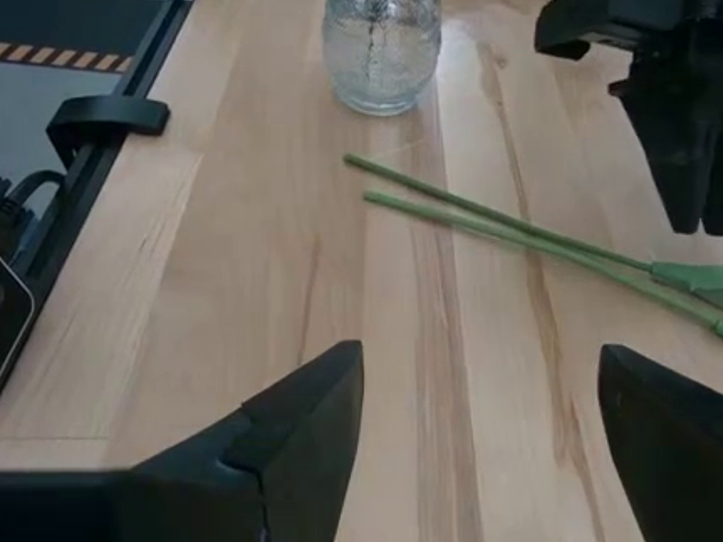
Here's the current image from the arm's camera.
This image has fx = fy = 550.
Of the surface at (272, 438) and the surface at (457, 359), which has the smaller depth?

surface at (272, 438)

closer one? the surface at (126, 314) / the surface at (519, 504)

surface at (519, 504)

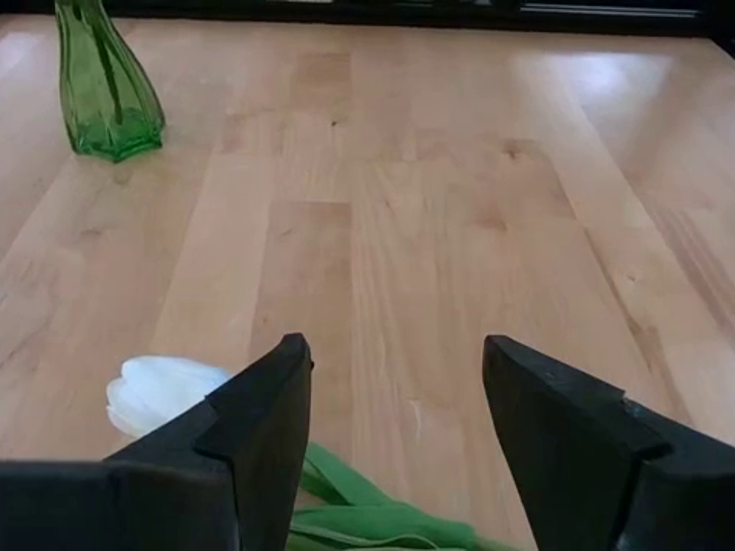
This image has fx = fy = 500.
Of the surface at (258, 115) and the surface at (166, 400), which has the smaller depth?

surface at (166, 400)

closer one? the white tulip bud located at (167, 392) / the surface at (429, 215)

white tulip bud located at (167, 392)

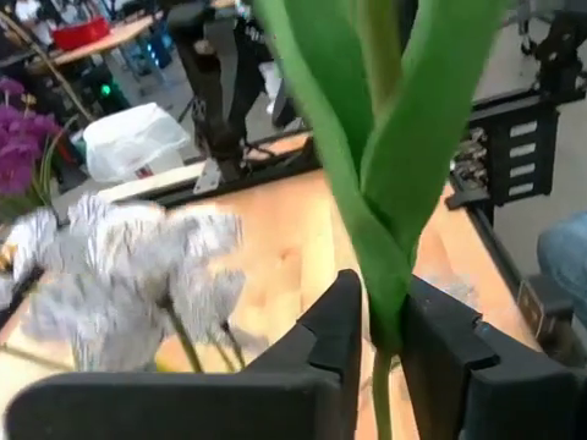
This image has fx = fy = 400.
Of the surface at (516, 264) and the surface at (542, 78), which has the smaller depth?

surface at (516, 264)

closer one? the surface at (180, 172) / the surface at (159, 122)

surface at (180, 172)

